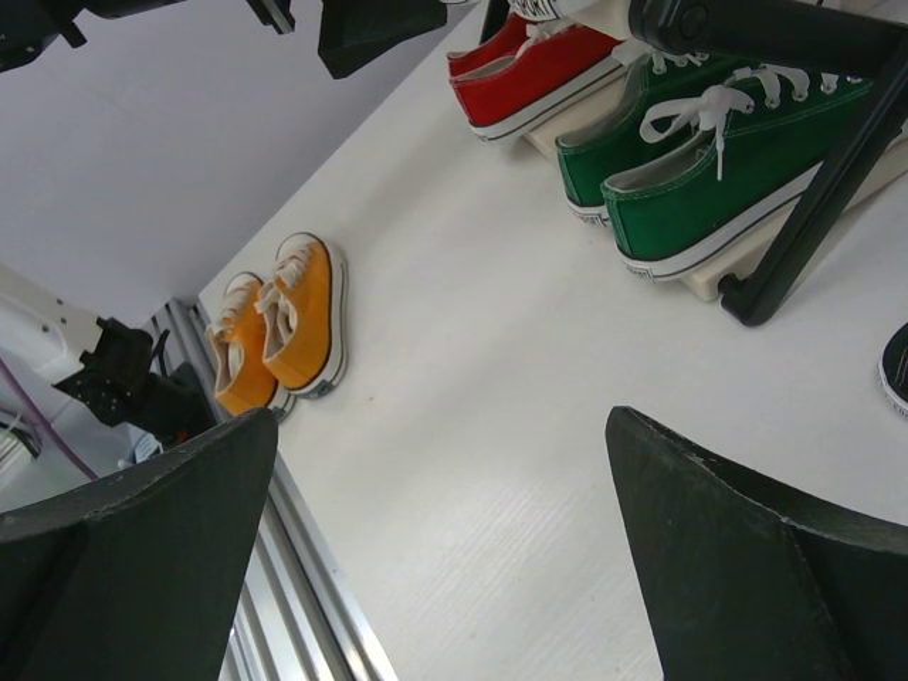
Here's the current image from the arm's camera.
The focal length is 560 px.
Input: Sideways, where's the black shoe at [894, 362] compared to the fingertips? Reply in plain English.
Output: For the fingers to line up with the black shoe at [894, 362], the hand should shift 22.7 centimetres to the right.
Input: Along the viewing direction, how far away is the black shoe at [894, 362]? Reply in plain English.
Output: Looking through the camera, the black shoe at [894, 362] is about 27.8 centimetres away.
